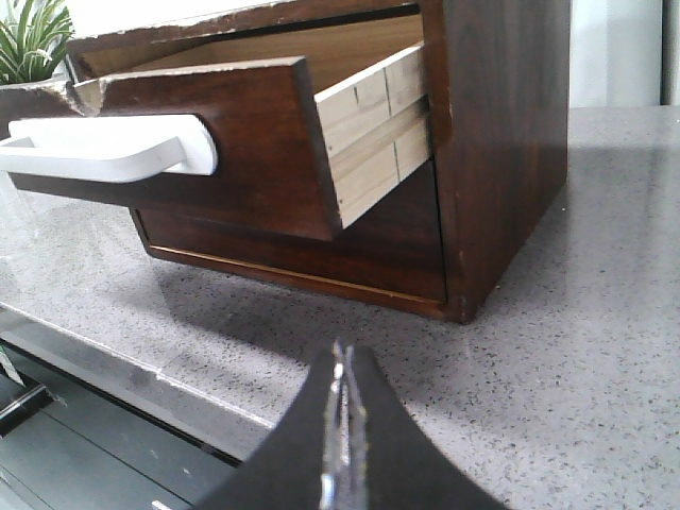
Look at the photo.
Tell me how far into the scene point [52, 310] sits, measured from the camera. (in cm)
~46.4 centimetres
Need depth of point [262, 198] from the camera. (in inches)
~9.5 inches
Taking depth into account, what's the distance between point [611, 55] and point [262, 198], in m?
~0.612 metres
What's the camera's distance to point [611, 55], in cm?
~66.9 centimetres
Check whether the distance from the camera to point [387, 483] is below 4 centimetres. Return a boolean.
false
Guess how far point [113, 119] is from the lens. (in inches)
~10.7 inches
